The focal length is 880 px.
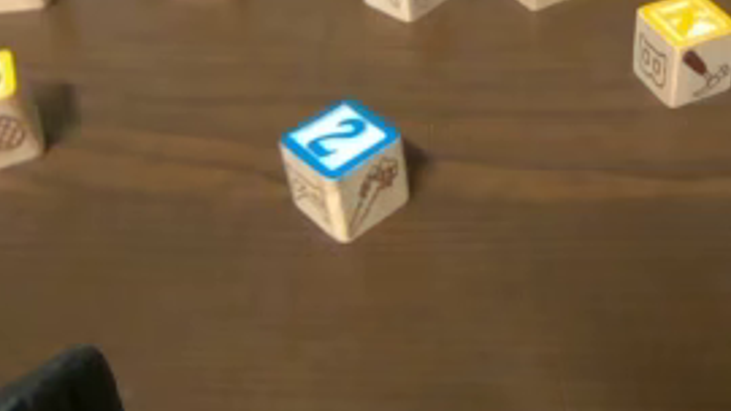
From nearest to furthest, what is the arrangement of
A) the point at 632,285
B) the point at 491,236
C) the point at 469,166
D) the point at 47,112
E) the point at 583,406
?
1. the point at 583,406
2. the point at 632,285
3. the point at 491,236
4. the point at 469,166
5. the point at 47,112

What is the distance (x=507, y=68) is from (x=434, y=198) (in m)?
0.078

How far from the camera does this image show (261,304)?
29.2cm

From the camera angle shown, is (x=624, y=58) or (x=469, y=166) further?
(x=624, y=58)

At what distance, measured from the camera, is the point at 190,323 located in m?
0.292

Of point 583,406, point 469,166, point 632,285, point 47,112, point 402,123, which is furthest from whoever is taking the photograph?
point 47,112

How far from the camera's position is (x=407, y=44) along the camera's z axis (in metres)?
0.379

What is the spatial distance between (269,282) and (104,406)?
0.648ft

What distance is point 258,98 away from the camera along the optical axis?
36.6cm

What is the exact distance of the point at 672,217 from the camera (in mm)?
290

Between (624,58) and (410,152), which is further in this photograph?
(624,58)

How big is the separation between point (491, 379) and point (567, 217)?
67 millimetres

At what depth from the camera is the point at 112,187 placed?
340mm

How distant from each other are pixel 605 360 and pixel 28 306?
0.180 m

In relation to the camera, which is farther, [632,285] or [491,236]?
[491,236]

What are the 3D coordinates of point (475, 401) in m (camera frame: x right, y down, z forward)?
(0.032, 0.055, 0.256)

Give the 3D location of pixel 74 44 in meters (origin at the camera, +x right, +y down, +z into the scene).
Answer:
(-0.124, -0.071, 0.409)

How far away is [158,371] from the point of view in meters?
0.281

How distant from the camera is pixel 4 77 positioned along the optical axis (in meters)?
0.344

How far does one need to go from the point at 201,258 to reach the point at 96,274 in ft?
0.109

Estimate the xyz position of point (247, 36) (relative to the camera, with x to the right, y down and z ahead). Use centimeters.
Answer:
(-5.0, -7.5, 39.9)

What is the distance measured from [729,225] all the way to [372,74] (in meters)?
0.159

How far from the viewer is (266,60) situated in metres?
0.384
